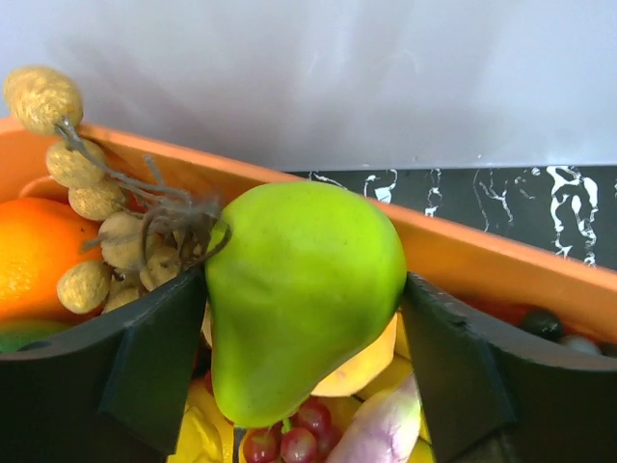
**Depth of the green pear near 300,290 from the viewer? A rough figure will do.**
About 112 millimetres

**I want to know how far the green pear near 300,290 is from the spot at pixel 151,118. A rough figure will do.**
About 195 millimetres

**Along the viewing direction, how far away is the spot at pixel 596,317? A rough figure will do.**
About 166 millimetres

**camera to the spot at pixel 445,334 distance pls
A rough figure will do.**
About 94 millimetres

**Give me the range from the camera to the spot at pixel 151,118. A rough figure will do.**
About 249 millimetres

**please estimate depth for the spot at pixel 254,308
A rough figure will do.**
About 115 millimetres

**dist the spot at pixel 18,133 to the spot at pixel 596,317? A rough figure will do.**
About 278 millimetres

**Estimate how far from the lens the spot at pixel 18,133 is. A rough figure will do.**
About 174 millimetres

